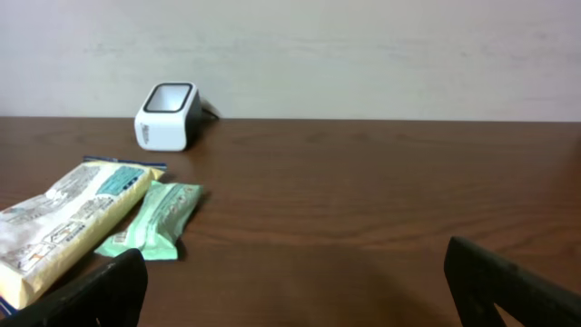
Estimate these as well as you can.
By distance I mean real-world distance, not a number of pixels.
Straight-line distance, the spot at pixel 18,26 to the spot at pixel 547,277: 87.3 centimetres.
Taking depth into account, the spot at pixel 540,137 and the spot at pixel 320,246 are 46.7 centimetres apart.
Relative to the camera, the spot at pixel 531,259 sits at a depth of 28.3 centimetres.
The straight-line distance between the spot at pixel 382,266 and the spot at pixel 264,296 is 11.5 centimetres.
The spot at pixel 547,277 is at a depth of 26.4 centimetres.
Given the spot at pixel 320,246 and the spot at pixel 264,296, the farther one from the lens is the spot at pixel 320,246.
